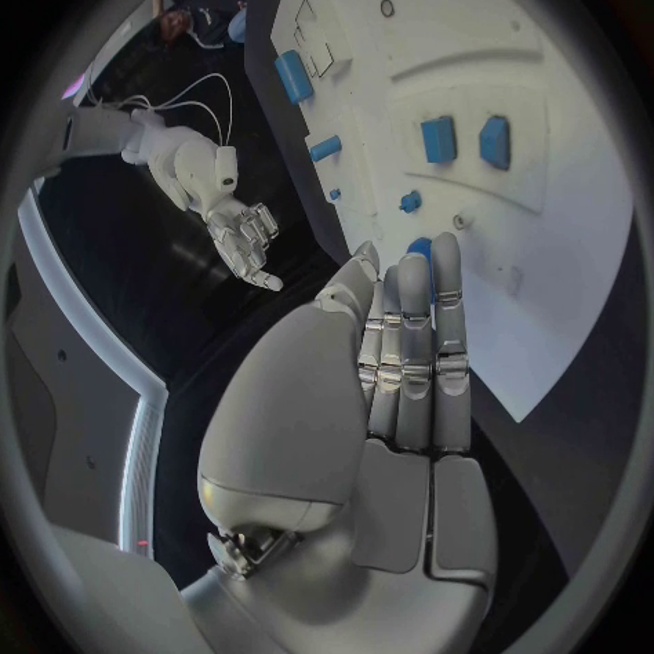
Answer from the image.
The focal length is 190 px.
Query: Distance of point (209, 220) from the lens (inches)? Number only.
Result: 10.2
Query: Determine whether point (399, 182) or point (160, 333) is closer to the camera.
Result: point (399, 182)
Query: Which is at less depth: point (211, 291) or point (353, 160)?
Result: point (353, 160)
